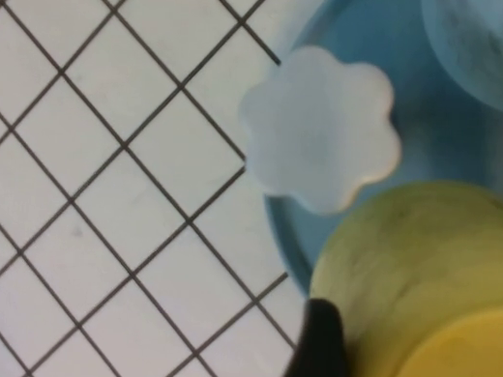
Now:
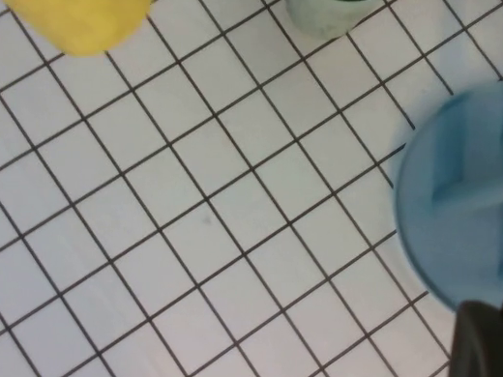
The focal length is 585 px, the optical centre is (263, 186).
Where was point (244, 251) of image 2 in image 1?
[132, 270]
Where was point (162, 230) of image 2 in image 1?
[23, 253]
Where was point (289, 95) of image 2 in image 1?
[159, 18]
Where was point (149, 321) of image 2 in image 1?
[30, 374]
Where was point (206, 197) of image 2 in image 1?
[70, 198]
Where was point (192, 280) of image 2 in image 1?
[72, 317]
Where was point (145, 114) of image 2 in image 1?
out of view
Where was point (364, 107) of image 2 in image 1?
[277, 11]
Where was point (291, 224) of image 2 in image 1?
[191, 222]
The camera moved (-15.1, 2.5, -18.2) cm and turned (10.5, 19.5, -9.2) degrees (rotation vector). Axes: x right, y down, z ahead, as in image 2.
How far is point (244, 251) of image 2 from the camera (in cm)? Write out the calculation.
In image 1: (132, 270)
Lens distortion: small
Corrected for the turn = (132, 270) rotated by (-10.5, -19.5, 9.2) degrees = (-141, 362)
Disparity in x = -141 - 244 = -385 px
Pixels from centre = -141 - 263 = -404 px
Depth = (focal length * move right - pixels from centre * move ahead) / disparity = (585 * (-15.1) - (-404) * (-18.2)) / (-385) = (-8833.5 - 7352.8) / (-385) = -16186.3 / (-385) = 42.0 cm
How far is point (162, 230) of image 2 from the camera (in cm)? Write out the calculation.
In image 1: (23, 253)
Lens distortion: small
Corrected for the turn = (23, 253) rotated by (-10.5, -19.5, 9.2) degrees = (-298, 326)
Disparity in x = -298 - 162 = -460 px
Pixels from centre = -298 - 263 = -561 px
Depth = (focal length * move right - pixels from centre * move ahead) / disparity = (585 * (-15.1) - (-561) * (-18.2)) / (-460) = (-8833.5 - 10210.2) / (-460) = -19043.7 / (-460) = 41.4 cm
